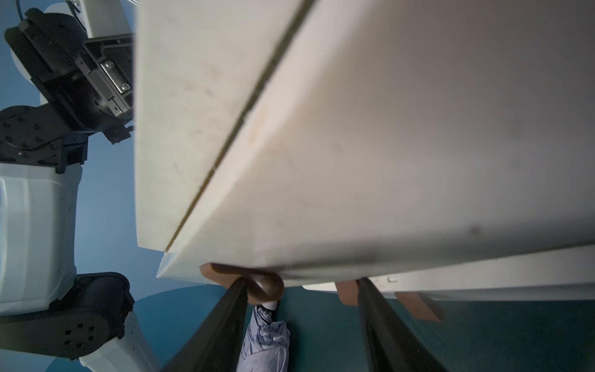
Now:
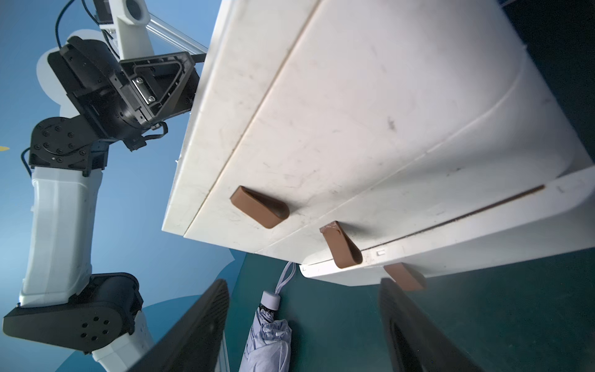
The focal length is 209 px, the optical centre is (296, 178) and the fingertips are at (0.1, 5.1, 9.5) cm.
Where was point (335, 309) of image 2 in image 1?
[336, 312]
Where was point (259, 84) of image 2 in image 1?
[225, 103]
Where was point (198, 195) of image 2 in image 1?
[167, 226]
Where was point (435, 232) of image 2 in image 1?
[464, 268]
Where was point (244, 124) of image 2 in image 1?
[212, 158]
